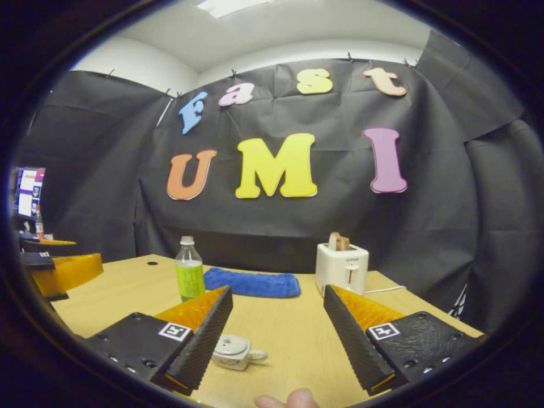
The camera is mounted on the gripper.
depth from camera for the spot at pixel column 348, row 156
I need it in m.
That's 0.654m.

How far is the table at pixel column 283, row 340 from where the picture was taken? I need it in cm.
The camera is 25.5cm from the table at pixel column 283, row 340.

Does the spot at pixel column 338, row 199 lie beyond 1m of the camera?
no

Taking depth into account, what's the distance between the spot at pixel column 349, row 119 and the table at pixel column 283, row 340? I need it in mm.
Close to 911mm.

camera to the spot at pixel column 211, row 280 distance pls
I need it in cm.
Looks like 54.0cm.

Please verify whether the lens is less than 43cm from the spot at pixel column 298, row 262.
no

